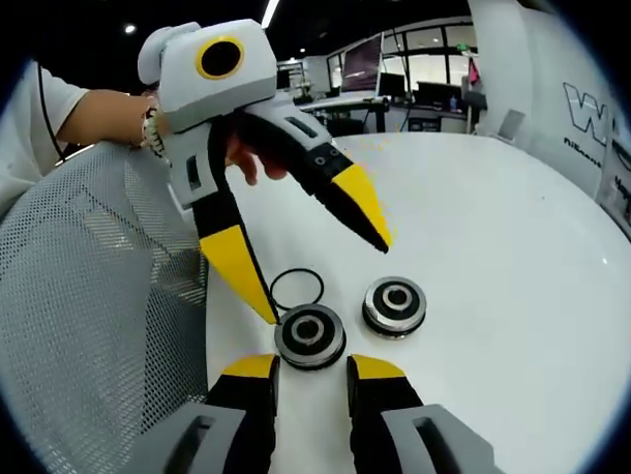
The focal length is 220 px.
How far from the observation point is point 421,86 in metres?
1.98

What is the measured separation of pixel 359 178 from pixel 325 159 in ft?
0.07

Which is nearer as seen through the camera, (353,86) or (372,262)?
(372,262)

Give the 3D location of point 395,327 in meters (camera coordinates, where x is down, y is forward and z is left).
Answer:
(0.053, 0.117, -0.048)

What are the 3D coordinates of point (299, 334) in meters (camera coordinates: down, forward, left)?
(0.058, 0.120, 0.009)

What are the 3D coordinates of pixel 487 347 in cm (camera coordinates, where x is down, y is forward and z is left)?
(7.6, 10.4, -12.2)

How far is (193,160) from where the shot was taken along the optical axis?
0.340 feet

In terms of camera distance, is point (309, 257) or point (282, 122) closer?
point (282, 122)

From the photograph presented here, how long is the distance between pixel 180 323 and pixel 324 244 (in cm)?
15.1

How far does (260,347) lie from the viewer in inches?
5.26

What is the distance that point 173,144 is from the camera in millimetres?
102

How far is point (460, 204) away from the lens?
9.36 inches

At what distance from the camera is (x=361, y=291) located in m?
0.16

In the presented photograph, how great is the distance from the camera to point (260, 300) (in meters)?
0.10

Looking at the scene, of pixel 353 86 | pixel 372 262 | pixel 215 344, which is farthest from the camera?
pixel 353 86

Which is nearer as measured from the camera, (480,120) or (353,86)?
(353,86)

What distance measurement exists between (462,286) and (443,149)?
0.42 metres

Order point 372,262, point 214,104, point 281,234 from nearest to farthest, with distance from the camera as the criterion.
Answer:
point 214,104 < point 372,262 < point 281,234

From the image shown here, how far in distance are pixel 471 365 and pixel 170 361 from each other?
0.22 m

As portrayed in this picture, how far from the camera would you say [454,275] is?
0.518 ft

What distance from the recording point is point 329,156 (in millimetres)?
114

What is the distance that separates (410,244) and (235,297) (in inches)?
6.44
